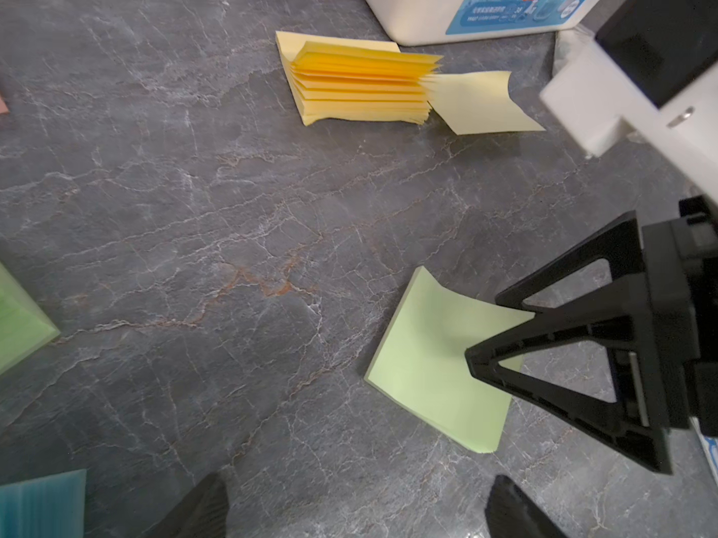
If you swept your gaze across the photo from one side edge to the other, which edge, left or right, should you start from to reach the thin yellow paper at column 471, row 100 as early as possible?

right

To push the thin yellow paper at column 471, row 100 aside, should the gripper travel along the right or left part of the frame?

right

